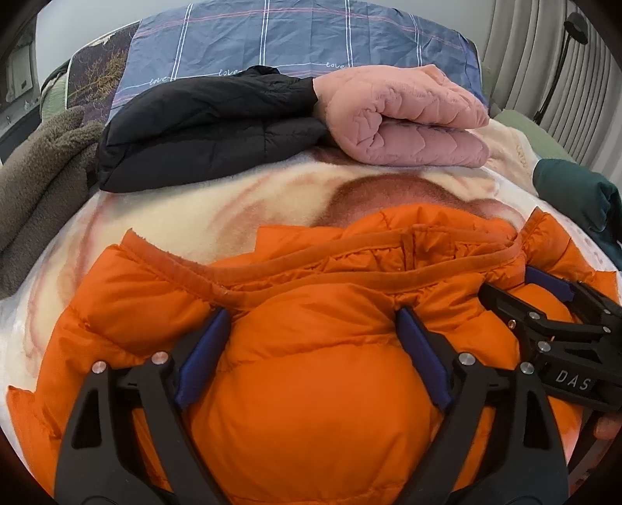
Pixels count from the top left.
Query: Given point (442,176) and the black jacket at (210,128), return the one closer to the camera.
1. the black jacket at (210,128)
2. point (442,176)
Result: 1.
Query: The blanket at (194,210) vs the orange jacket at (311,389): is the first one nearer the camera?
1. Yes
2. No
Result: 2.
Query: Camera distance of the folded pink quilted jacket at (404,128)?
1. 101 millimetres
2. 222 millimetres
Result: 2.
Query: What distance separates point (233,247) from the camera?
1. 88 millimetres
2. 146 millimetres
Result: 2.
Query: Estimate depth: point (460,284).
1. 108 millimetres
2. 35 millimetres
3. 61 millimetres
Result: 1.
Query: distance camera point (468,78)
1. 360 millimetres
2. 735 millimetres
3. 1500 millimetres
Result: 2.
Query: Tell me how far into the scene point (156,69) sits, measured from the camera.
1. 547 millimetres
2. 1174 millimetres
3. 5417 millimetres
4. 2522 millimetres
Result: 1.
